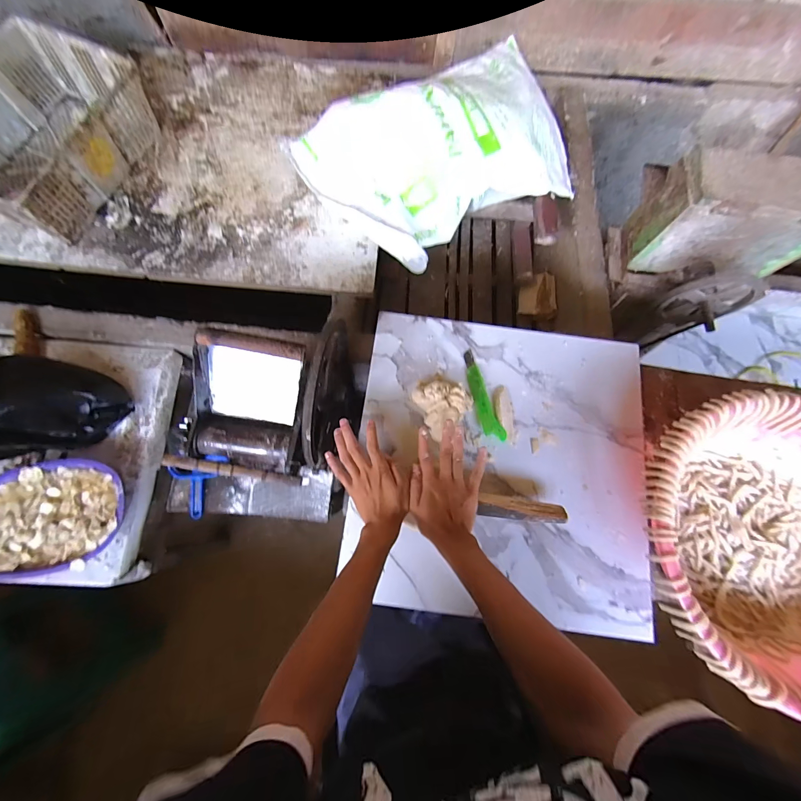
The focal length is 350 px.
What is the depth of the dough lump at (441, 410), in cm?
60.9
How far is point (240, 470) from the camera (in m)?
0.588
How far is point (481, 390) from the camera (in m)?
0.625
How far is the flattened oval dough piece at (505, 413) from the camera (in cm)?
62.7
